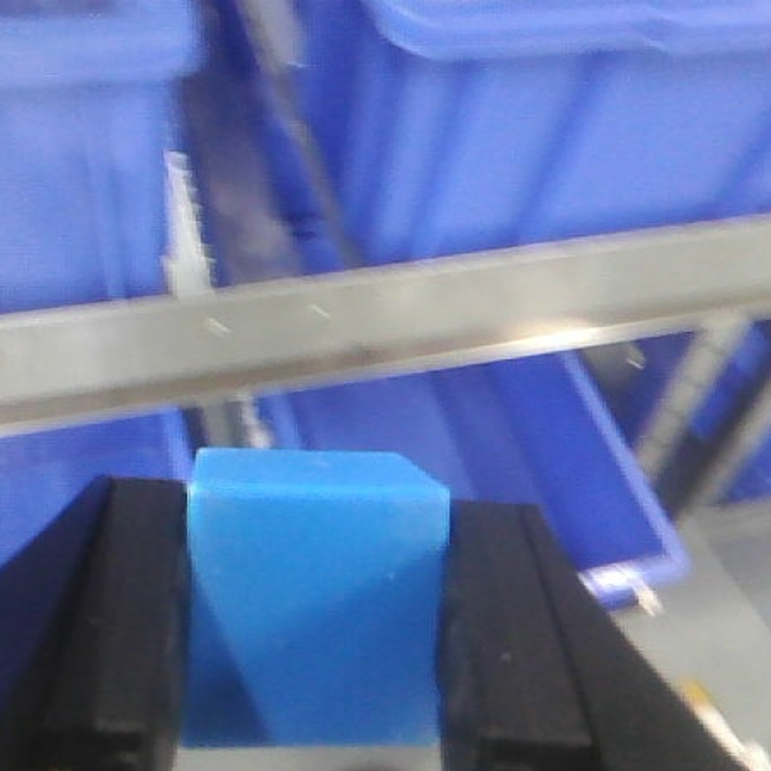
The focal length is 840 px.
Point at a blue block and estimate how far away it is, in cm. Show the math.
Position in the image: (319, 545)
Edge pixels: (316, 742), (318, 453)
Apparent size = sqrt((318 - 316)^2 + (742 - 453)^2) = 289 px
Actual size ≈ 3.9 cm
Depth = focal length * actual size / apparent size = 840 * 3.9 / 289 = 11.3 cm
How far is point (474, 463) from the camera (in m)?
1.01
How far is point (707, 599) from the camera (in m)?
1.17
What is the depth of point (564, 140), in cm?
45.6
